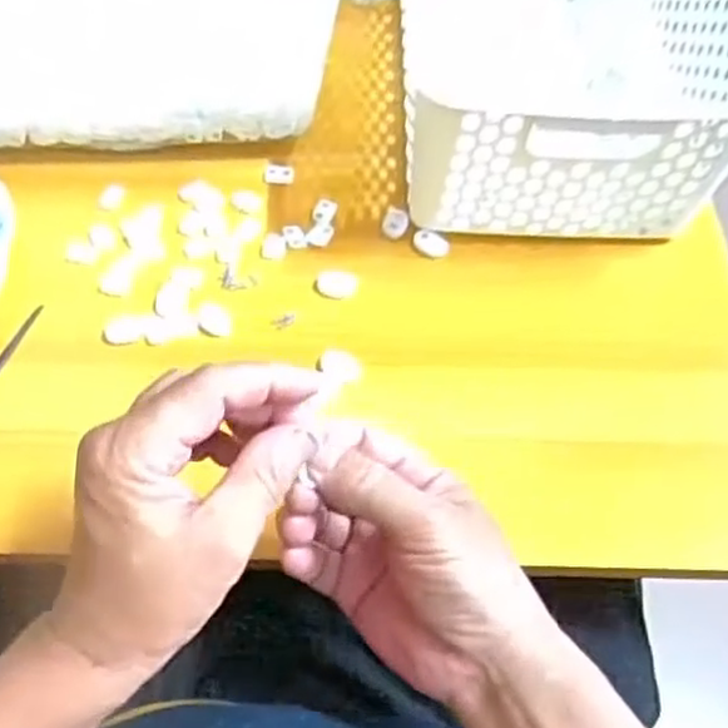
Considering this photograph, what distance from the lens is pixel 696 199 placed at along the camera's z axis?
549 millimetres

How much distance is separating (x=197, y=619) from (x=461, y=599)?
10.2 cm

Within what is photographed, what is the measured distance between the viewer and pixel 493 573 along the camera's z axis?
0.337 m

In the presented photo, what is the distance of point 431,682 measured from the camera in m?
0.340

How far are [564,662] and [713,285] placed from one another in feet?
0.972

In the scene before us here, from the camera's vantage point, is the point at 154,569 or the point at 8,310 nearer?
the point at 154,569

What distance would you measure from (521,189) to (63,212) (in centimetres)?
28.8

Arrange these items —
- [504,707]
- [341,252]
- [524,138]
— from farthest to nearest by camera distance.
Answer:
[341,252] → [524,138] → [504,707]

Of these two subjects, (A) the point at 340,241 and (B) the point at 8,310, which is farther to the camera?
(A) the point at 340,241

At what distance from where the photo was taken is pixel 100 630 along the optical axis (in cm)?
29.0

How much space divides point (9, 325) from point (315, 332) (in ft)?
0.609

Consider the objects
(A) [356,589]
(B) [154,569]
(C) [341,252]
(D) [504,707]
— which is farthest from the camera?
(C) [341,252]

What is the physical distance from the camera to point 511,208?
546 millimetres

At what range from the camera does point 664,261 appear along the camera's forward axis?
0.559m

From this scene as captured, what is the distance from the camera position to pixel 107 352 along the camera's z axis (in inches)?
19.55

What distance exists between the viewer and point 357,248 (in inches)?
21.98

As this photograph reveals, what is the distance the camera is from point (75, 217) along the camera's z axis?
0.547 meters

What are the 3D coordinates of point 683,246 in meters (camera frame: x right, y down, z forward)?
(0.192, -0.069, 0.564)

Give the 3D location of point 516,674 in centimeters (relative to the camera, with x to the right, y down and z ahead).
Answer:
(5.8, 12.1, 32.7)

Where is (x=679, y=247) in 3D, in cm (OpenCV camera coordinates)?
(19.0, -6.8, 56.3)

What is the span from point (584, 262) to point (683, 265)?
0.056 meters

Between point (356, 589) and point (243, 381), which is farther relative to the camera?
point (356, 589)

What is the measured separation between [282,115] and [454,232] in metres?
0.140
